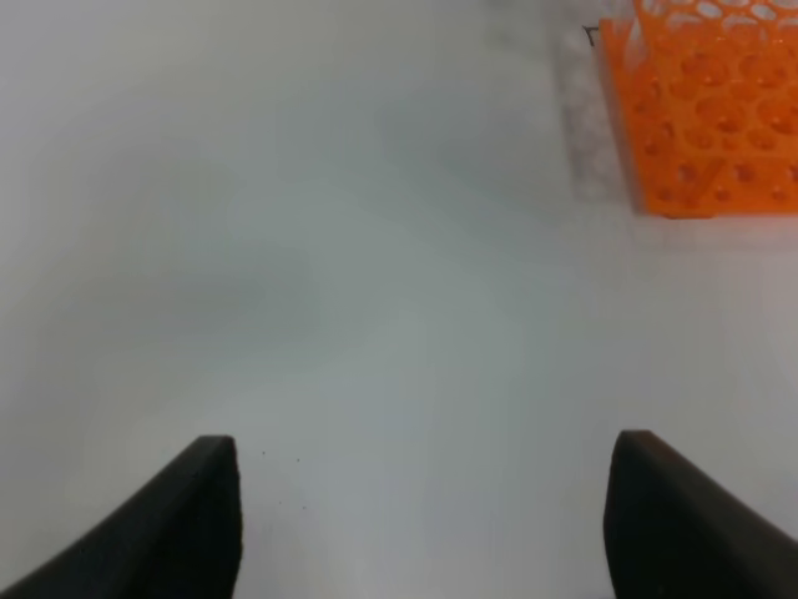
(1) Along the approach direction, how far is the rack near x=705, y=112 past the fingertips?
Solution: About 34.8 centimetres along the axis.
(2) Is the gripper more to the left than the rack near x=705, y=112 is? Yes or no?
Solution: yes
